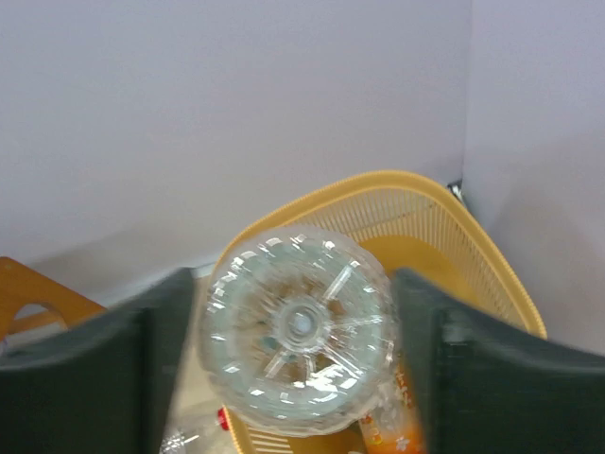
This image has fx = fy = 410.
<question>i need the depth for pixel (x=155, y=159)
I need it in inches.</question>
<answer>I'd say 21.4 inches.</answer>
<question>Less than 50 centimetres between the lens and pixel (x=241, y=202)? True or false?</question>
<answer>False</answer>
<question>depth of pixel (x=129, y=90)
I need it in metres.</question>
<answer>The camera is 0.457 metres from pixel (x=129, y=90).</answer>
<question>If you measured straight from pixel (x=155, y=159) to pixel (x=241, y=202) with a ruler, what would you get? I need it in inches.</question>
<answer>Around 6.1 inches.</answer>
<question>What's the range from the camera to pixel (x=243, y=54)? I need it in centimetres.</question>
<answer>About 45.1 centimetres.</answer>
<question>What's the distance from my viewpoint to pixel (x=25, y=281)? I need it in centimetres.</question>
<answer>I'd say 50.4 centimetres.</answer>
